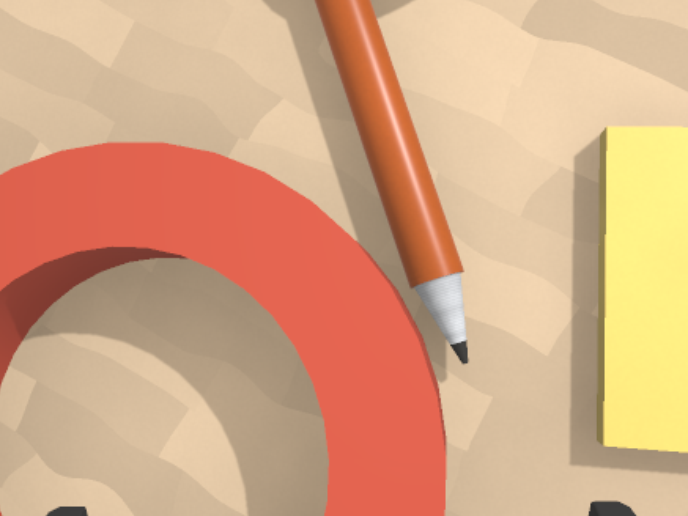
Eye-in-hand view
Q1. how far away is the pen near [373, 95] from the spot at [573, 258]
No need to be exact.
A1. 2 inches

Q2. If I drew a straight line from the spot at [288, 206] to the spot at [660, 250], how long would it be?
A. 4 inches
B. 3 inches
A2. B.

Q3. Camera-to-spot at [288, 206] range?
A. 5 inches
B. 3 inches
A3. A.

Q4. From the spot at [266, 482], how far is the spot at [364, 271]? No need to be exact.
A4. 2 inches

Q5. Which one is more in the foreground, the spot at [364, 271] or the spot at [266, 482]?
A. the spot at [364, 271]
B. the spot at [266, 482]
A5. A.

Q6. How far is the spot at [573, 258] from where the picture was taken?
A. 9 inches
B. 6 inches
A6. B.

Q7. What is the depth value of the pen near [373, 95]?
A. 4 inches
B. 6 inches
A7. B.

